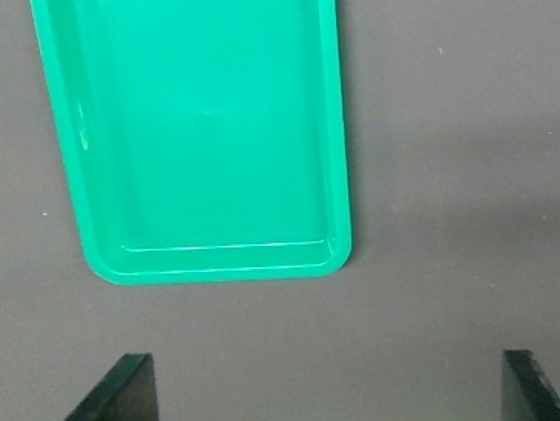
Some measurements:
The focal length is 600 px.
how to center the jaws on the green tray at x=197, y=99? left or right, up or down, how much
Roughly is fine. -> 15 centimeters left, then 9 centimeters up
How far ahead of the fingertips is the green tray, measured along the gripper's pointing direction? Roughly is fine. -> approximately 41 centimeters
